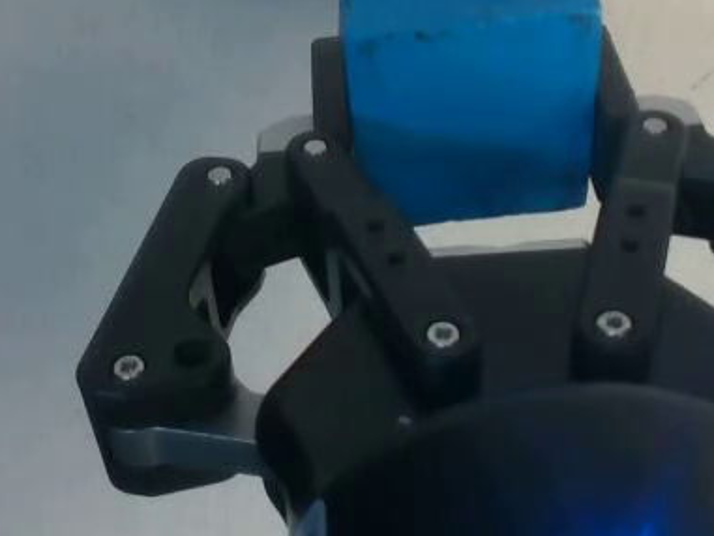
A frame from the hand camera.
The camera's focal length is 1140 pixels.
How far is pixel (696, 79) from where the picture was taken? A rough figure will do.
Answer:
35 cm
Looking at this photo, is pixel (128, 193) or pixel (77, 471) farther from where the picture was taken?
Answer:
pixel (77, 471)
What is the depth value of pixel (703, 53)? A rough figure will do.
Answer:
34 cm
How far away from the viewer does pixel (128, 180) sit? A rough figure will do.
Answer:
38 cm
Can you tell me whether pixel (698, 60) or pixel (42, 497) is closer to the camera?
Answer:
pixel (698, 60)
